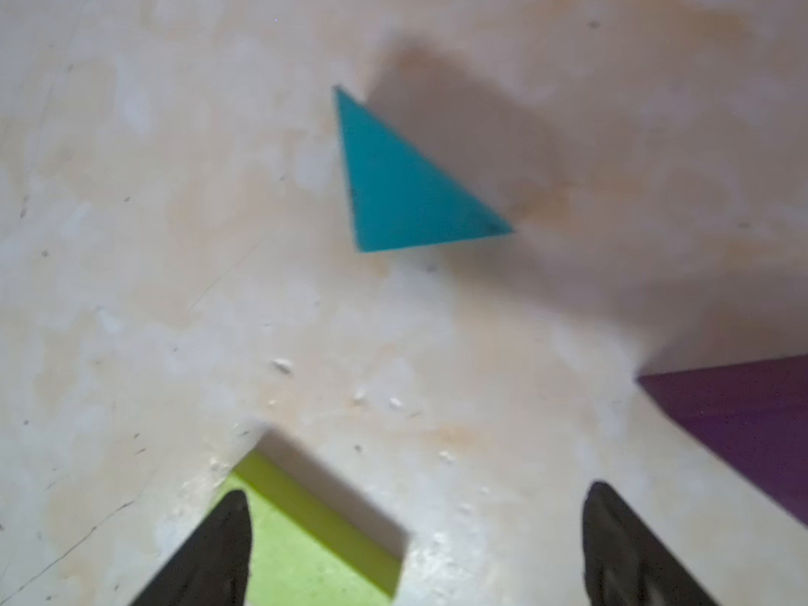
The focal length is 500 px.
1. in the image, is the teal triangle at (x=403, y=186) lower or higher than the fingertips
higher
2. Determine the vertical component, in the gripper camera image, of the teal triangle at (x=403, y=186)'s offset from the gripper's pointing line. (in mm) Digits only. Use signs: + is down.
-43
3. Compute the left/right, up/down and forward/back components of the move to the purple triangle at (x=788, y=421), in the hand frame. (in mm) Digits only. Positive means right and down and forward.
(88, -1, 25)
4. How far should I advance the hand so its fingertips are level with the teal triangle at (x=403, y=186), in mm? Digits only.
56
